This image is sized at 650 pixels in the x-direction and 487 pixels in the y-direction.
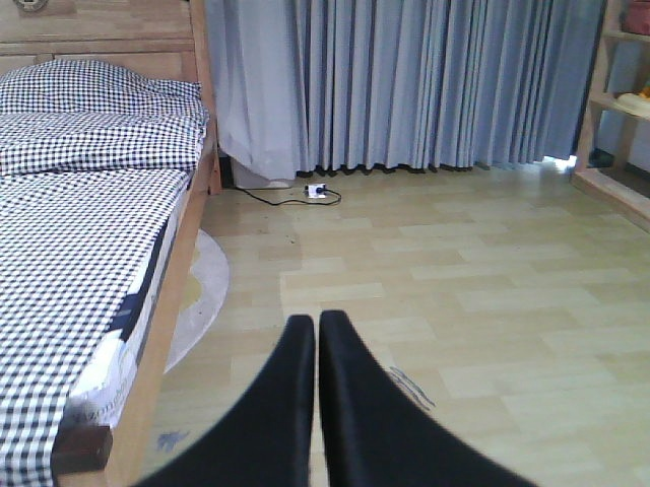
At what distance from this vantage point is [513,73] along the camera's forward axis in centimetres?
284.7

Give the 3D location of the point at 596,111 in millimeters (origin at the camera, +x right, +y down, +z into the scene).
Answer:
(1518, -597, 2733)

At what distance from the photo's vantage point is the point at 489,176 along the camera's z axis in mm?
2994

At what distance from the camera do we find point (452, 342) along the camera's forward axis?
1.605 meters

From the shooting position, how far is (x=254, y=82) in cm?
257.6

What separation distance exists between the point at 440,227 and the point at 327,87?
1.004m

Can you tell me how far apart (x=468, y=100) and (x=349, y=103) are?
67.8 centimetres

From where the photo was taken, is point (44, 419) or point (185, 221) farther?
point (185, 221)

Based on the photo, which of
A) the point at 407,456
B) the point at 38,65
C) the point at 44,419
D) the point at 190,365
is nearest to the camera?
the point at 407,456

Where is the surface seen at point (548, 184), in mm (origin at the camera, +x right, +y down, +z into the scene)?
(1325, -215, 2864)

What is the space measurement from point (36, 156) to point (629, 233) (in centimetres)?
241.4

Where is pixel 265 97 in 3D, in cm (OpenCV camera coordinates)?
(-25.0, -64.8, 262.8)

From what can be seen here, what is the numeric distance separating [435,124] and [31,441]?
2630 millimetres

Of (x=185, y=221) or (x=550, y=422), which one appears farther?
(x=185, y=221)

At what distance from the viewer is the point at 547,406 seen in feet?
4.488

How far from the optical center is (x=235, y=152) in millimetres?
2633

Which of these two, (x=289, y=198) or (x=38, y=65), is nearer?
(x=38, y=65)

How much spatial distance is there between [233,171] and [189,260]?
124.2 centimetres

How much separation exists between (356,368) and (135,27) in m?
2.580

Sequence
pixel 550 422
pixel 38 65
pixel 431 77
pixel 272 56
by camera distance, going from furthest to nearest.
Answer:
pixel 431 77 > pixel 272 56 > pixel 38 65 > pixel 550 422

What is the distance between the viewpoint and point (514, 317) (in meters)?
1.732

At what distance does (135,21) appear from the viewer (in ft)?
7.680

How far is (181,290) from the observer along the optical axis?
1.394 m
